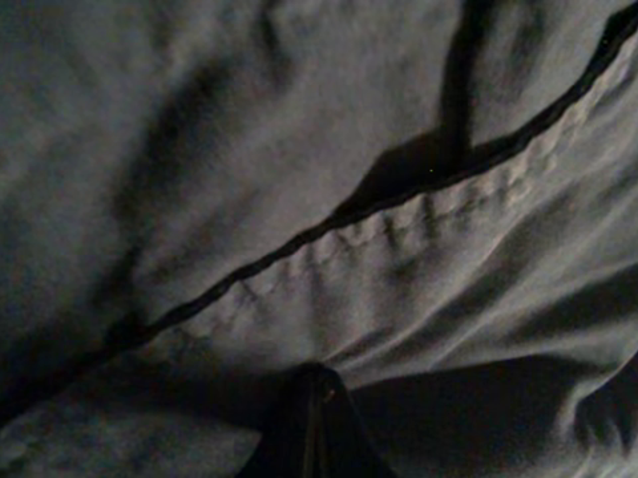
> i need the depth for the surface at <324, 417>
It's roughly 2.8 in from the lens.
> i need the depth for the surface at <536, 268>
It's roughly 4.7 in from the lens.
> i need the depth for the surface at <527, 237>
It's roughly 4.6 in from the lens.
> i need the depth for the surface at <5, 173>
It's roughly 2.5 in from the lens.
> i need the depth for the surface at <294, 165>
It's roughly 3.3 in from the lens.
